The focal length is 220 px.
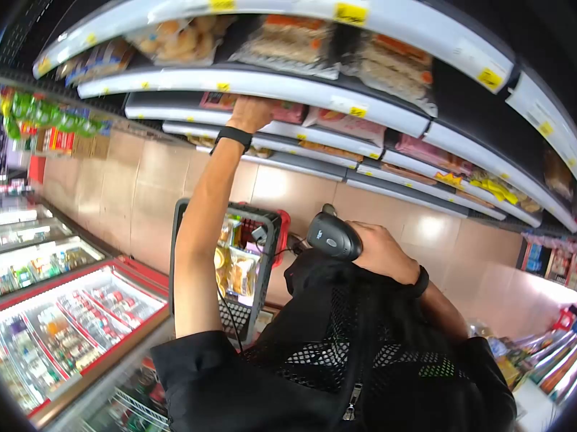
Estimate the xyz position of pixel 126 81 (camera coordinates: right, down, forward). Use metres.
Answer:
(-0.378, -0.306, 0.336)

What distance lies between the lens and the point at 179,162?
1.470 m

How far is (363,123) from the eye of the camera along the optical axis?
0.473m

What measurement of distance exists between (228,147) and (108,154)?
76.73 inches

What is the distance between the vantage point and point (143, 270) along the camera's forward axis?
4.694ft

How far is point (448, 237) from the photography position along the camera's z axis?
1.312m

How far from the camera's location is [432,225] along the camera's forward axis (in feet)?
4.509

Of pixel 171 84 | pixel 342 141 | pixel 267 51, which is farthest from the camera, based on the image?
pixel 342 141

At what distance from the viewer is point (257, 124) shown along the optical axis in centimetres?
37.8

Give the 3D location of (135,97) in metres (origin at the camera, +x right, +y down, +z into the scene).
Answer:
(-0.544, -0.409, 0.560)

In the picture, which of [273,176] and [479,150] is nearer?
[479,150]

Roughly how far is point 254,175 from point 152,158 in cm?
89.0

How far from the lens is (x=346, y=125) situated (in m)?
0.488

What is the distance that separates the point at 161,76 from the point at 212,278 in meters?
0.390

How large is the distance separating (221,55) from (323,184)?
112.5 cm

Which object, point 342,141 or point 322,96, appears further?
point 342,141

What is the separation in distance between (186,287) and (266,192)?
3.881ft

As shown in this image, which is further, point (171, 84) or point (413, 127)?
point (171, 84)

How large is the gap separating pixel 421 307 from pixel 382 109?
317mm

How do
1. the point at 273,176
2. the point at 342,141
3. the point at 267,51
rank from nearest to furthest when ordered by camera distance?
the point at 267,51, the point at 342,141, the point at 273,176

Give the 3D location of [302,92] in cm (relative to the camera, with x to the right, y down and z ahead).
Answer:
(2.0, -19.3, 30.9)

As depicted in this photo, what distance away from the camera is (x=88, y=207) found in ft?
5.291

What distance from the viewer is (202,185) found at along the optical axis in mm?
320
